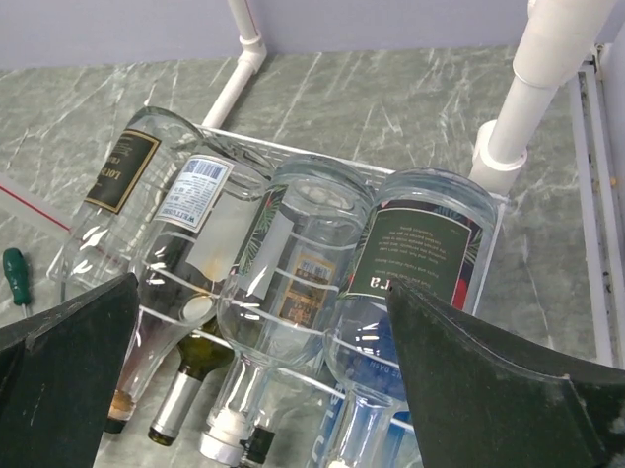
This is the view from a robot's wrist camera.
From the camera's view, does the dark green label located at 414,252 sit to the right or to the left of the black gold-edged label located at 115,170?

right

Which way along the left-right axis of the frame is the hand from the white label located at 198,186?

right

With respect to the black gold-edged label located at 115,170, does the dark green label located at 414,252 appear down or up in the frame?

down

